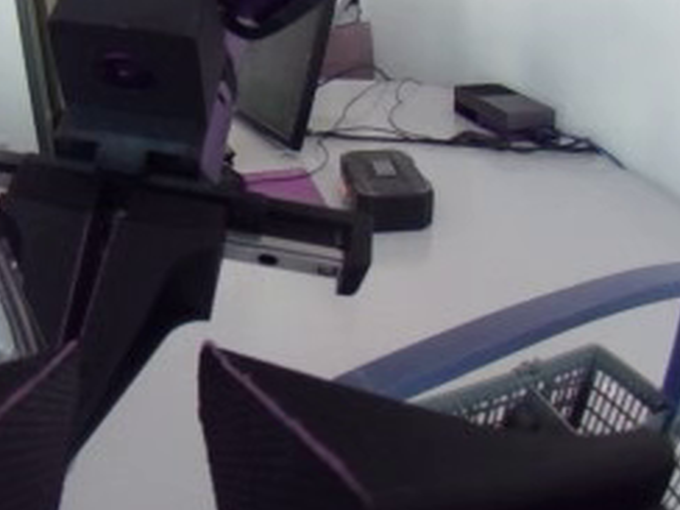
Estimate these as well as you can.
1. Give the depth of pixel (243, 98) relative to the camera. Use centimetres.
128.0 centimetres
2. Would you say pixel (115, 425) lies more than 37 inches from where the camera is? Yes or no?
no
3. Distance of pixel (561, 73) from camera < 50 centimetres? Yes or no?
no
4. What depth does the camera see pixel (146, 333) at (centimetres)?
16.8 centimetres
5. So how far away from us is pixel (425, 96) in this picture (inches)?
58.9 inches
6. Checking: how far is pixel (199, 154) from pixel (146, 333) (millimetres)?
57 millimetres
